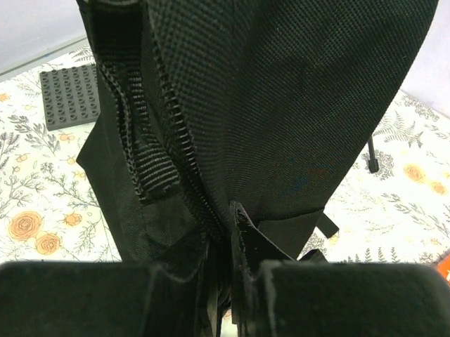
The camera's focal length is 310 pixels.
[request] hmm, the orange book at pixel (449,266)... left of my hand or right?
[reply] right
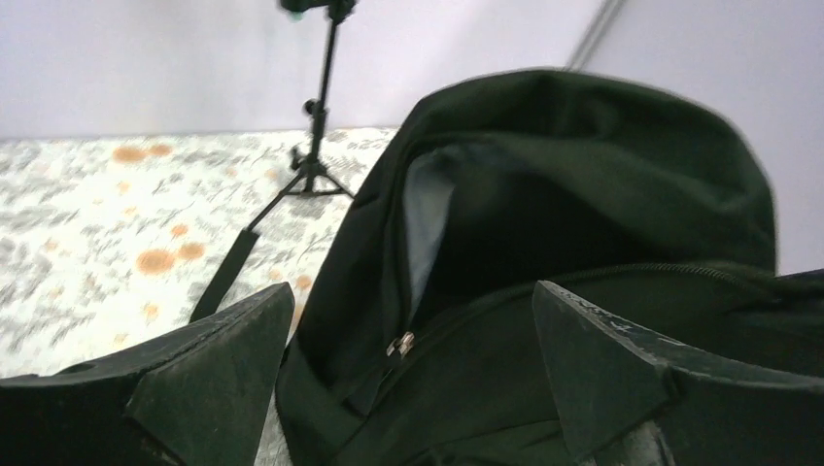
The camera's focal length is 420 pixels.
[request] hmm, the bag at pixel (562,177)... left of my hand or right?
[reply] right
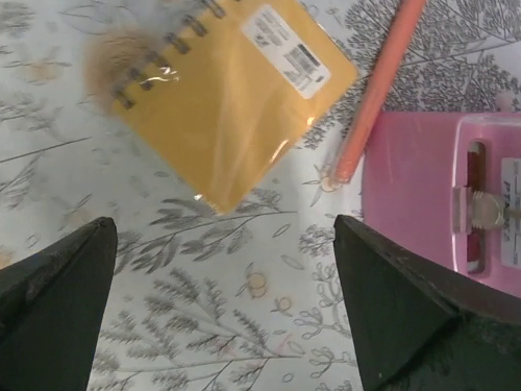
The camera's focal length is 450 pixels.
[request] hmm, the orange pen at pixel (382,74)... left of my hand or right?
[reply] right
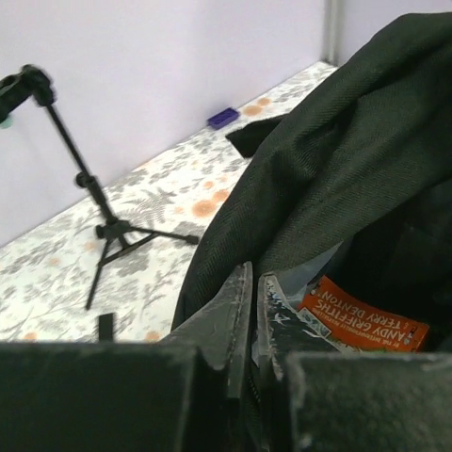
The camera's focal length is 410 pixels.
[request] hmm, the black fabric at pixel (422,110)... left of my hand or right?
[reply] right
